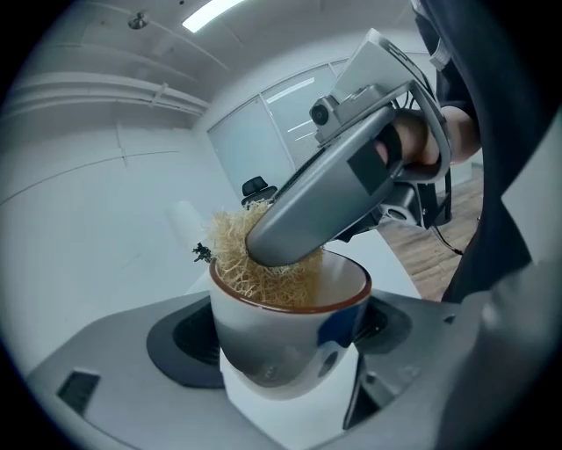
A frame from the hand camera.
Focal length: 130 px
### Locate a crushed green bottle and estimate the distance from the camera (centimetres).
Not found.

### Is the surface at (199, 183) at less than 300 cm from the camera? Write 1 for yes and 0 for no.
1

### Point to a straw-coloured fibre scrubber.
(242, 258)

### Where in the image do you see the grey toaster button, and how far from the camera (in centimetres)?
Not in this picture.

